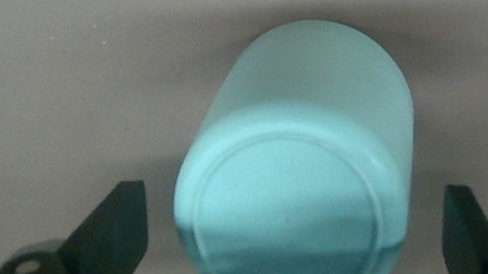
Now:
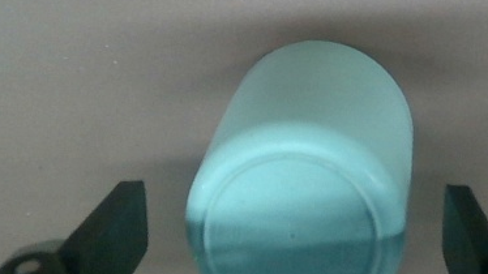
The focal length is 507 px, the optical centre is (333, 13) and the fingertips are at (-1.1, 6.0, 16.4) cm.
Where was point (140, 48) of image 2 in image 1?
[129, 28]
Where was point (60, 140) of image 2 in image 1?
[50, 127]
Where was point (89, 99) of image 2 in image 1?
[78, 83]
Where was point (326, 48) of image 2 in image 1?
[324, 27]
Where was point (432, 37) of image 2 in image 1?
[434, 16]
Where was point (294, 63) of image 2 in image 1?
[290, 41]
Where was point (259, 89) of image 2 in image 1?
[253, 67]
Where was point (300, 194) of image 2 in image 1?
[295, 177]
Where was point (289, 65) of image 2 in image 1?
[285, 44]
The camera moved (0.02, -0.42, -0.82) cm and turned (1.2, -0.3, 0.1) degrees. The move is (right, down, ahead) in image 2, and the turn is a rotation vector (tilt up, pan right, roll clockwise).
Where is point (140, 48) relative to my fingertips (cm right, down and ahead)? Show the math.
In image 1: (129, 28)
Lens distortion: small
Corrected for the turn = (129, 28) rotated by (-1.2, 0.3, -0.1) degrees = (132, 39)
Shift in y = 39 − 48 = -9 px, too small to triangulate
Depth ≈ 20.7 cm
Right of the camera = (x − centre x) × depth / focal length = (140 − 333) × 20.7 / 507 = -7.9 cm
Down from the camera = (y − centre y) × depth / focal length = (48 − 13) × 20.7 / 507 = 1.4 cm
From the fingertips = (right, down, depth) − fingertips = (-7.9, 1.4, 20.7) − (-1.1, 6.0, 16.4) = (-6.8, -4.6, 4.3) cm
Would the fingertips close on that exact spot? no
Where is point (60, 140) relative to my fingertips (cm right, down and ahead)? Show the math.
In image 1: (50, 127)
Lens distortion: small
Corrected for the turn = (50, 127) rotated by (-1.2, 0.3, -0.1) degrees = (52, 138)
Shift in x = 52 − 60 = -8 px, too small to triangulate
Depth ≈ 21.2 cm
Right of the camera = (x − centre x) × depth / focal length = (60 − 333) × 21.2 / 507 = -11.4 cm
Down from the camera = (y − centre y) × depth / focal length = (140 − 13) × 21.2 / 507 = 5.3 cm
From the fingertips = (right, down, depth) − fingertips = (-11.4, 5.3, 21.2) − (-1.1, 6.0, 16.4) = (-10.3, -0.7, 4.8) cm
Would the fingertips close on that exact spot? no
